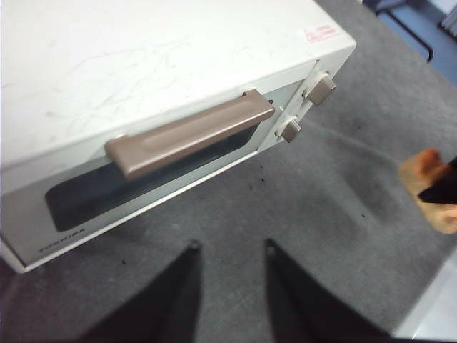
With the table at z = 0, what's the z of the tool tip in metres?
I'd estimate 0.261 metres.
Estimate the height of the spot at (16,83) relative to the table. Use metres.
Its height is 0.205 metres.
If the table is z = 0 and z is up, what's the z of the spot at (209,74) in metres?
Its height is 0.207 metres.
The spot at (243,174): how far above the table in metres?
It's 0.000 metres up.
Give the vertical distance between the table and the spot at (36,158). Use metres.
Its height is 0.199 metres.
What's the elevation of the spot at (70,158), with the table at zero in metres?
It's 0.187 metres up.
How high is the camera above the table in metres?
The camera is at 0.375 metres.
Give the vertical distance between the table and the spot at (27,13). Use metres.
Its height is 0.205 metres.
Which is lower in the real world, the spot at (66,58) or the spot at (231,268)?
The spot at (231,268) is lower.
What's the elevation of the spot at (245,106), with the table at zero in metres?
Its height is 0.194 metres.
